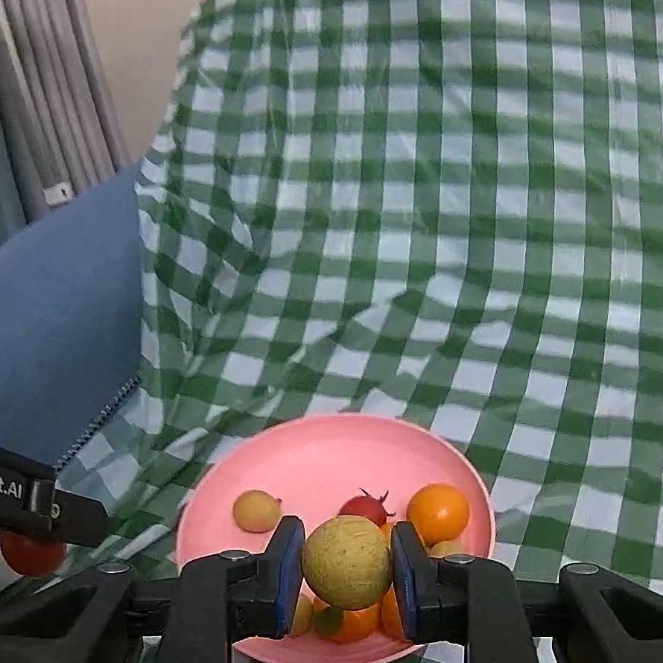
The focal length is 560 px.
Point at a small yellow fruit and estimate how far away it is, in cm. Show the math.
Position in the image: (257, 509)
Edge pixels: (232, 511), (280, 511)
Apparent size = 280 - 232 = 48 px
Actual size ≈ 3.2 cm
Depth = focal length × actual size / apparent size = 560 × 3.2 / 48 = 37.3 cm
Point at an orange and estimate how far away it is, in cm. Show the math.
Position in the image: (439, 513)
Edge pixels: (422, 488), (455, 538)
Apparent size = √((455 - 422)² + (538 - 488)²) = 60 px
Actual size ≈ 3.7 cm
Depth = focal length × actual size / apparent size = 560 × 3.7 / 60 = 34.5 cm
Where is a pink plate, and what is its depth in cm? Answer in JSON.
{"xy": [311, 462], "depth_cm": 40.2}
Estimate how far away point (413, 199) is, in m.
0.577
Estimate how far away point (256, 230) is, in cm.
58.6
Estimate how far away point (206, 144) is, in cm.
57.2
